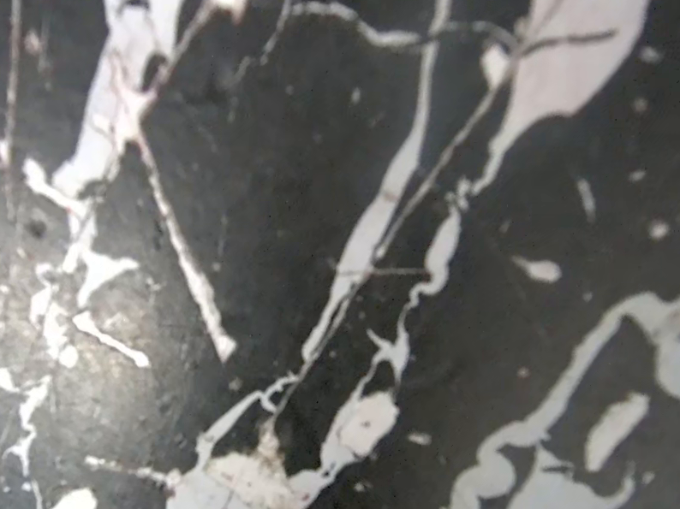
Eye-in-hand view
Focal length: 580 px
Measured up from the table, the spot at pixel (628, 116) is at 0 millimeters.
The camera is 75 millimeters above the table.
